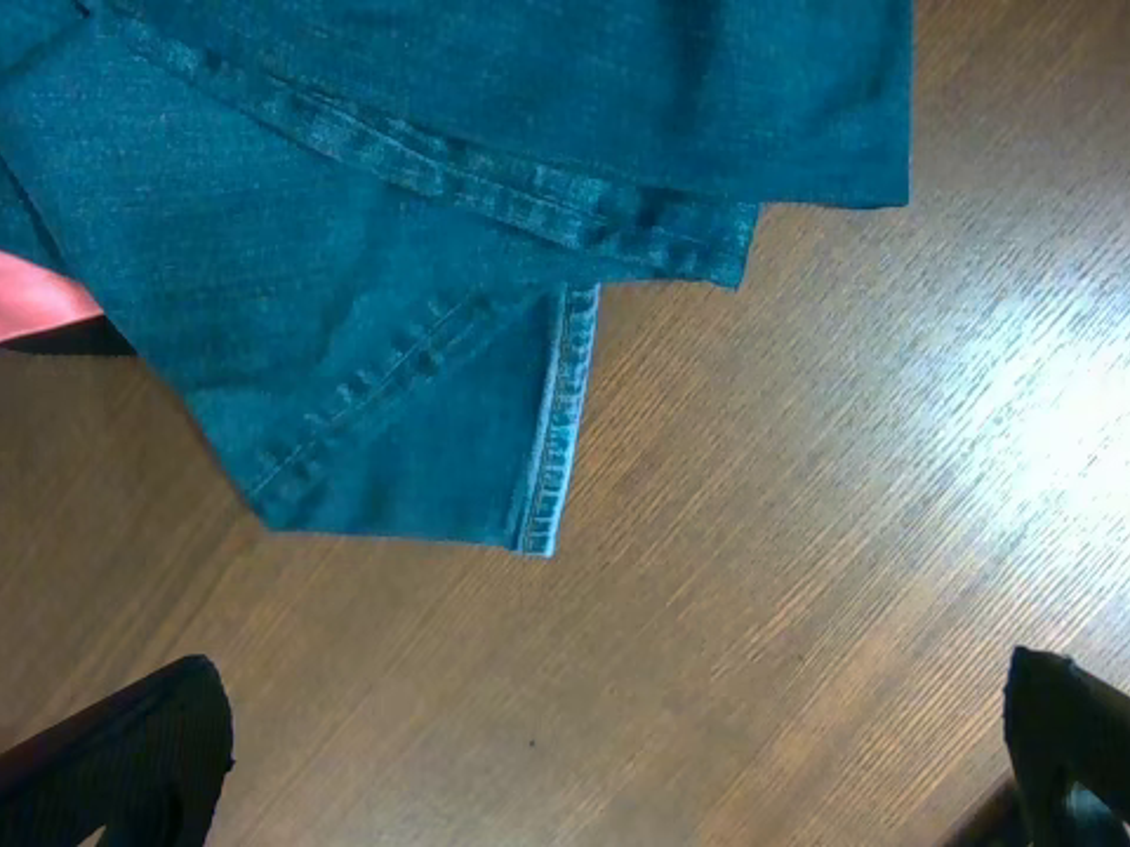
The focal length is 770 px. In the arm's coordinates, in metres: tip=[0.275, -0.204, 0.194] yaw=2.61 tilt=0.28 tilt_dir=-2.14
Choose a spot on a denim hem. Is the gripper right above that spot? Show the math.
Denim hem: at (554, 457)
Going straight down, the gripper lands at: (589, 434)
Gap right in the image ~ -0.012 m
Gap up in the image ~ -0.007 m
Image right, in the arm's axes = (cos(yaw), sin(yaw)) = (cos(2.61), sin(2.61)) = (-0.862, 0.507)
Image up, in the arm's axes = (-sin(yaw), cos(yaw)) = (-0.507, -0.862)
Move = gap right * image right + gap up * image up = -0.012 * (-0.862, 0.507) + (-0.007) * (-0.507, -0.862) = (0.014, 0.000) m
Target = tip + move = (0.275, -0.204) + (0.014, 0.000) = (0.289, -0.204) m
Length of the move = sqrt(0.014**2 + 0.000**2) = 0.014 m
Lined up (within 0.02 m)? 0.014 < 0.02, so yes
